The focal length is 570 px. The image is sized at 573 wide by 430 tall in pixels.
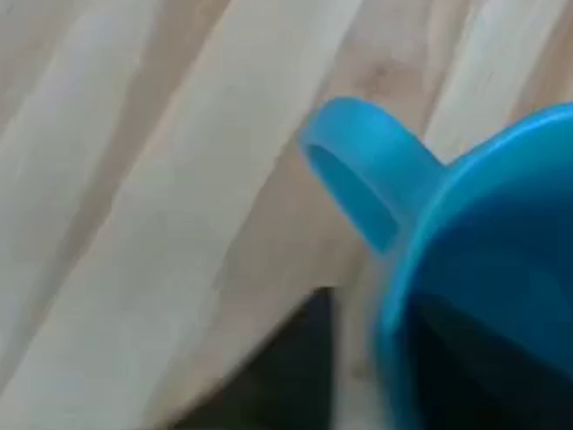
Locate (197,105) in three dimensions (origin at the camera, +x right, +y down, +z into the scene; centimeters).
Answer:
(-3.1, -3.9, 20.6)

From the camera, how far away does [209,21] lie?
0.699ft

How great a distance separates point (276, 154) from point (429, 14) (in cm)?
8.0

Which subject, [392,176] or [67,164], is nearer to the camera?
[392,176]

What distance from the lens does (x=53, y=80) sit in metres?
0.210

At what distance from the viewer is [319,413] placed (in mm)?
63

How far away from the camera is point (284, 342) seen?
0.080m

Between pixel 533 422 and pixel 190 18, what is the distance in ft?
0.631

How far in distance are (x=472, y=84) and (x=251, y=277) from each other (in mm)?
106

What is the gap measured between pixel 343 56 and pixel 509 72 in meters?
0.062

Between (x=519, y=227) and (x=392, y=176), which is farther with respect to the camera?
(x=519, y=227)

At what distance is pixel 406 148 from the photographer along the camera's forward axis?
0.112 meters

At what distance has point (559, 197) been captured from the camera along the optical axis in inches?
4.95

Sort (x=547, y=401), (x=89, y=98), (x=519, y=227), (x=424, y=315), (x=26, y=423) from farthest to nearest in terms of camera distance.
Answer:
1. (x=89, y=98)
2. (x=26, y=423)
3. (x=519, y=227)
4. (x=424, y=315)
5. (x=547, y=401)

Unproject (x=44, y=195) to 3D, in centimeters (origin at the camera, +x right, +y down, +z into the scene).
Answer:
(-8.2, -0.7, 20.0)

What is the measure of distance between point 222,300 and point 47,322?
57 millimetres

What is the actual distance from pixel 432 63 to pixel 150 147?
106 mm

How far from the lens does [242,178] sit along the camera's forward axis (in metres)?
0.199

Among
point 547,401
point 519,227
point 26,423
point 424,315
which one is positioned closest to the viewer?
point 547,401

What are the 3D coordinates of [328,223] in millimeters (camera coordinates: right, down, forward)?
(15, 3, 194)

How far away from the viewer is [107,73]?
0.210 meters

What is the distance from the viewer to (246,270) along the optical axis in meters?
0.191

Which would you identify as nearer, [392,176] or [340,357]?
[392,176]
